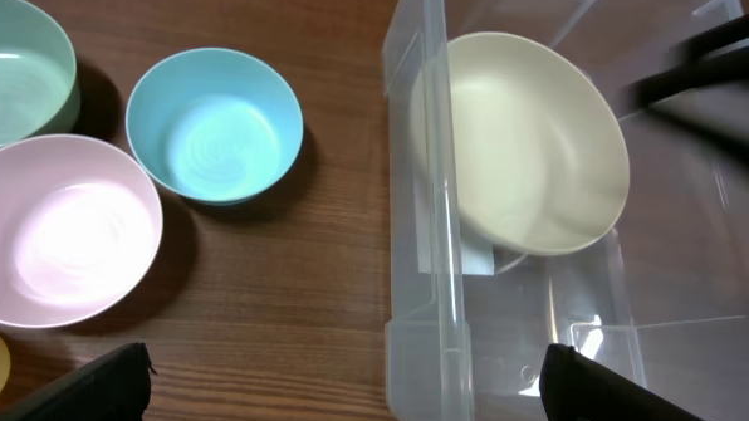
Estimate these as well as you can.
Are the gripper fingertips closer than 100 millimeters to the pale pink bowl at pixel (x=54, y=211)? (Y/N)
N.

